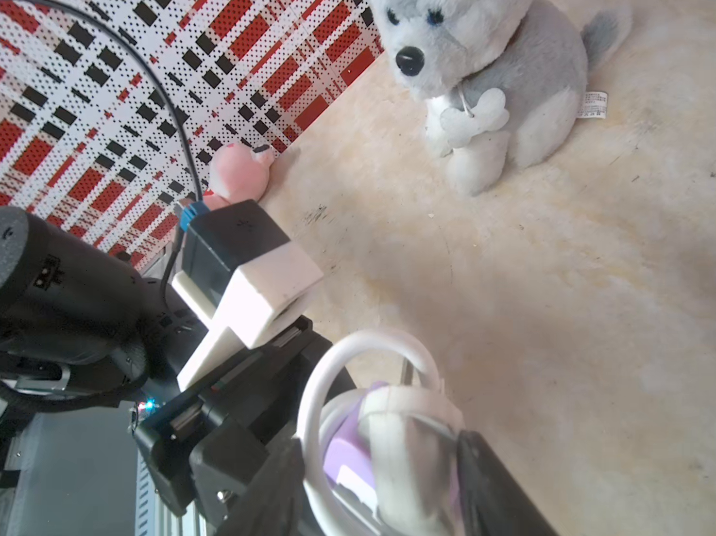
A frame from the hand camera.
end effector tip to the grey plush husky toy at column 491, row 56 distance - 25.6 cm
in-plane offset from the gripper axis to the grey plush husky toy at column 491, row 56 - 8.0 cm right; 11.7 cm up
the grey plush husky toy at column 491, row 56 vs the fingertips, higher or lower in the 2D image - higher
